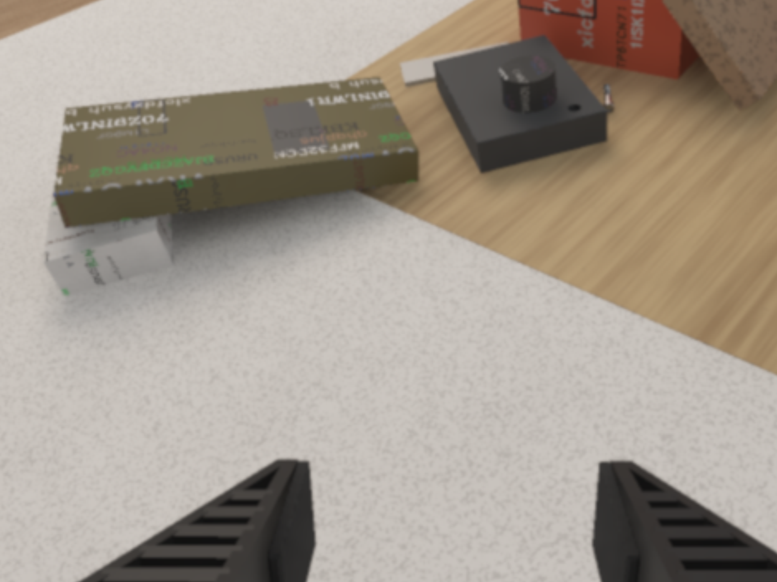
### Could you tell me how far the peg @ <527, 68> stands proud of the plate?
1.7 cm

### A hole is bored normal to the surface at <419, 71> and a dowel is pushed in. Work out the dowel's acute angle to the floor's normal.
2°

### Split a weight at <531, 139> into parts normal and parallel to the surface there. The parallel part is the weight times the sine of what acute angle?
89°

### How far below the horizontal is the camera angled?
41°

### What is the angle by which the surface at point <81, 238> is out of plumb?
90°

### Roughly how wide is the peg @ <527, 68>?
2.9 cm

